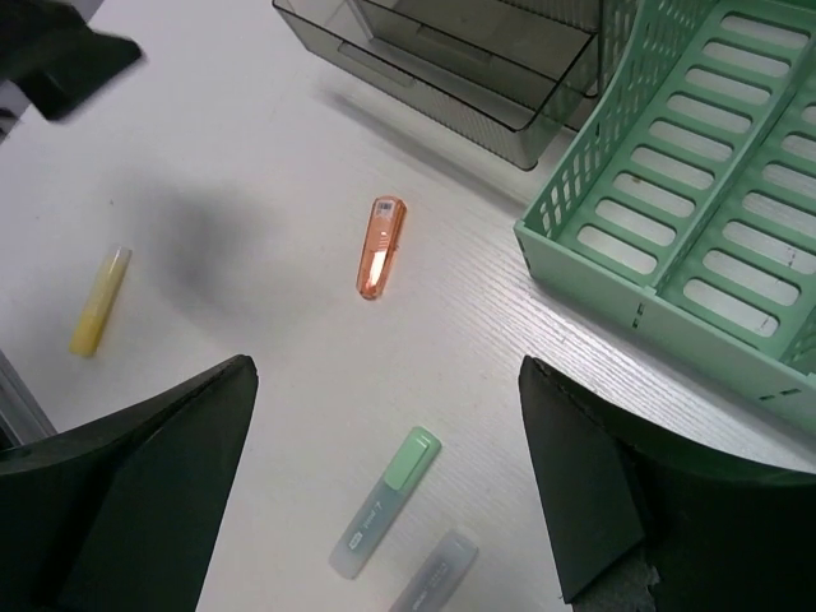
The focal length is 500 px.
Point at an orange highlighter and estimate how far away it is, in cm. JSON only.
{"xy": [389, 209], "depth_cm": 41.0}
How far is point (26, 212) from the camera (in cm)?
60.2
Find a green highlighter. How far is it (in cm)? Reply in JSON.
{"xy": [421, 446], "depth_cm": 35.3}
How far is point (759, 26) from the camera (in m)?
0.355
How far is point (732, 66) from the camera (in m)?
0.353
